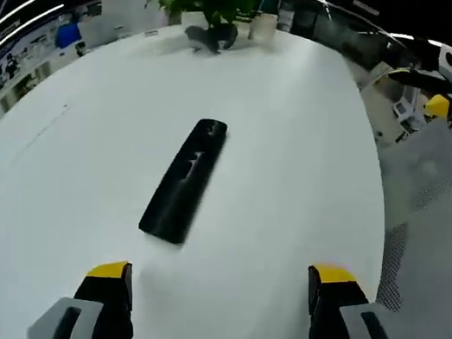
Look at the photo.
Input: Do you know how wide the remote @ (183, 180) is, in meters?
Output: 0.044 meters
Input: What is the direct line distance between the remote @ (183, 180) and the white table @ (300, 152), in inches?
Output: 6.2 inches
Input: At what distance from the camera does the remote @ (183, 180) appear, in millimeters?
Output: 177 millimeters
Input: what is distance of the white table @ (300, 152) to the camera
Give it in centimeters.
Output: 23.3 centimeters
